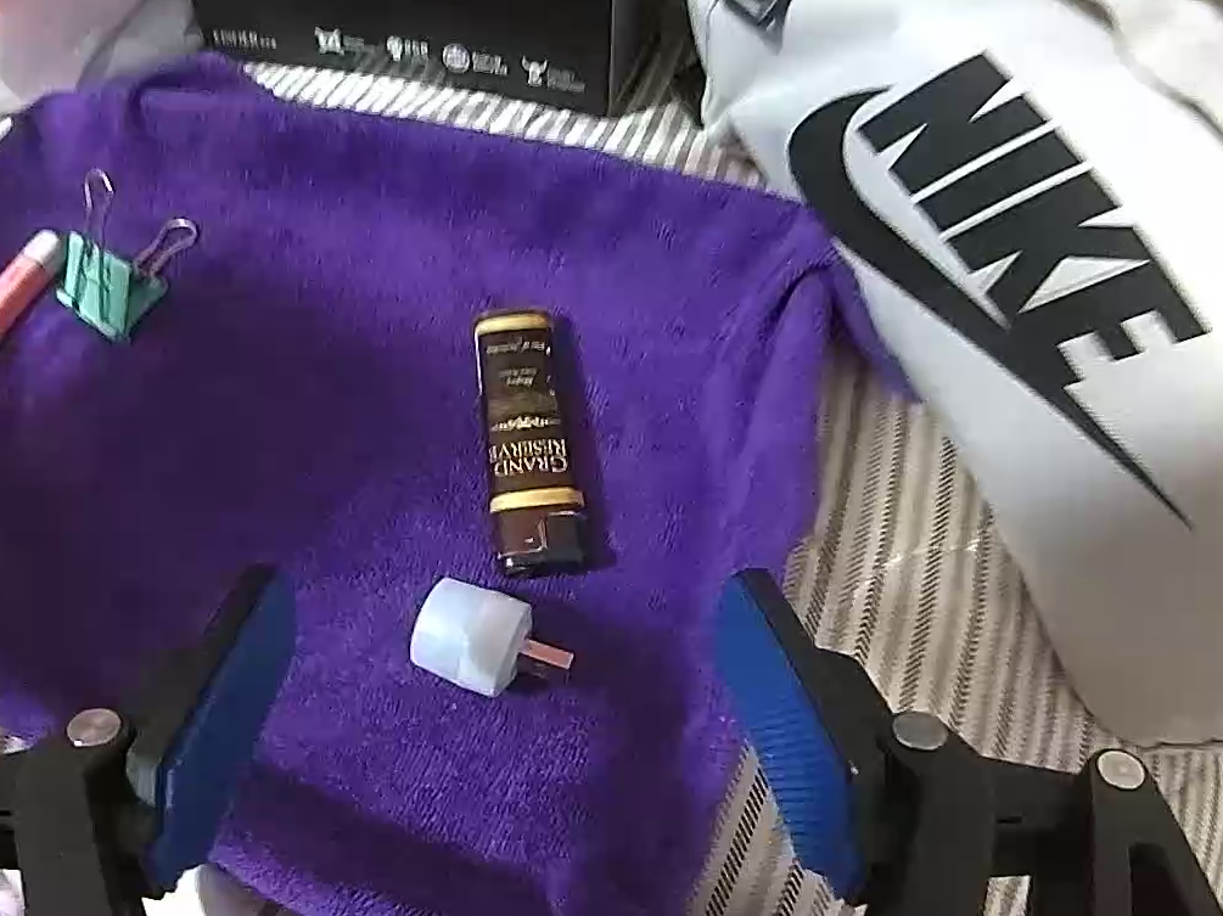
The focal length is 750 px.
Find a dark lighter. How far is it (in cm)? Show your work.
Pixel: (529, 459)
Opposite edges: (485, 448), (570, 437)
Size in the image = sqrt((570 - 485)^2 + (448 - 437)^2) = 86 px
Real size: about 2.2 cm
Distance from the camera = focal length * real size / size in the image = 750 * 2.2 / 86 = 19.2 cm
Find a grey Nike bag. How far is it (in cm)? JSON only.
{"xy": [1073, 239], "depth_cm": 12.2}
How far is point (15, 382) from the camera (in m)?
0.229
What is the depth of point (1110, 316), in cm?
11.7
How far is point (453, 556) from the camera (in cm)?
18.7
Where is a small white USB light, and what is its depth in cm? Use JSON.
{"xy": [477, 636], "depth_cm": 15.3}
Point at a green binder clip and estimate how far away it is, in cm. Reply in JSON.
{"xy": [111, 285], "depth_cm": 22.9}
